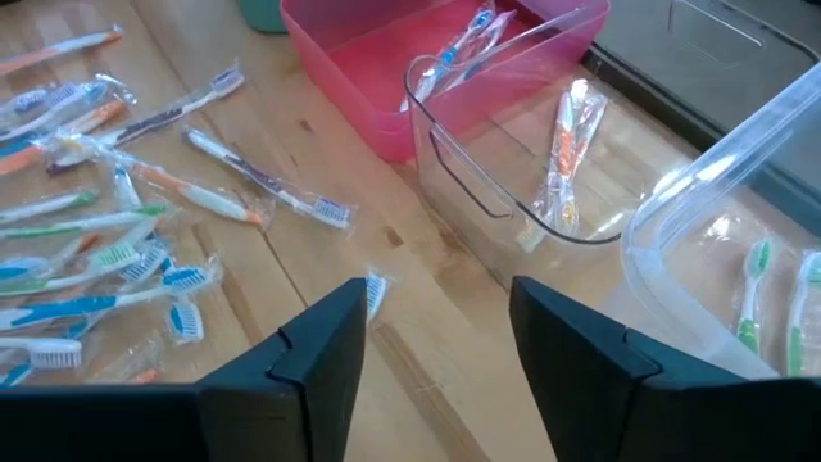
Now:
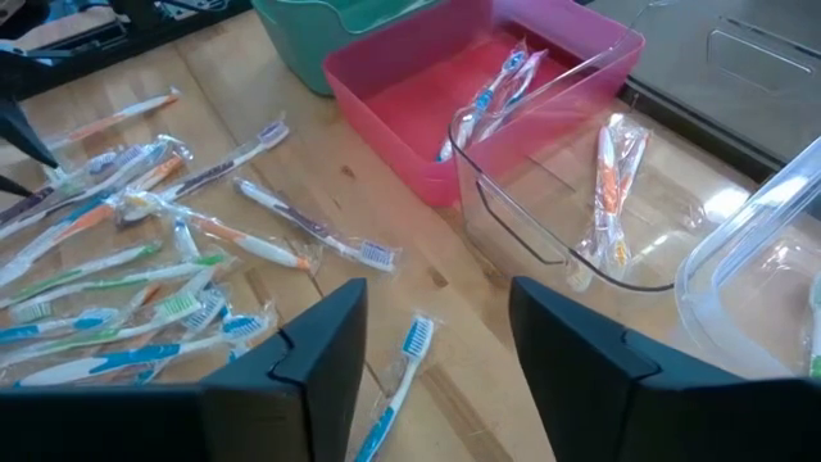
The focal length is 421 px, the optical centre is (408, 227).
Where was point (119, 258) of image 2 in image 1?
[50, 205]
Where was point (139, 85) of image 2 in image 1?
[75, 18]
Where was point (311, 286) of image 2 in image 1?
[261, 241]
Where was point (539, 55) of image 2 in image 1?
[507, 16]
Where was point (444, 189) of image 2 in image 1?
[400, 144]
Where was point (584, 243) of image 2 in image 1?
[536, 203]
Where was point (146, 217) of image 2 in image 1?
[82, 163]
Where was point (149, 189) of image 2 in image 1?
[85, 132]
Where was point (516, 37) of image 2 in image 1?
out of view
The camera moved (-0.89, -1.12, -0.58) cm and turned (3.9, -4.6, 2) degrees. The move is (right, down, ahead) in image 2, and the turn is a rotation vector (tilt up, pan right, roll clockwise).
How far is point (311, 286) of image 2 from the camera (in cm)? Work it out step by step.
Same point in image 1: (261, 241)
Lens distortion: small
With the camera's turn undone = (261, 241) rotated by (-3.9, 4.6, -2) degrees = (298, 274)
Parallax in x = 298 - 311 = -13 px
Pixels from centre = 298 - 408 = -110 px
Depth = (focal length · move right - pixels from centre · move ahead) / parallax = (421 · (-0.89) - (-110) · (-0.58)) / (-13) = (-374.69 - 63.8) / (-13) = -438.49 / (-13) = 33.7 cm
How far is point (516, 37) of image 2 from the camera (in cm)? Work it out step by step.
Same point in image 1: out of view, so can't triangulate
Estimated depth ≈ 49.7 cm
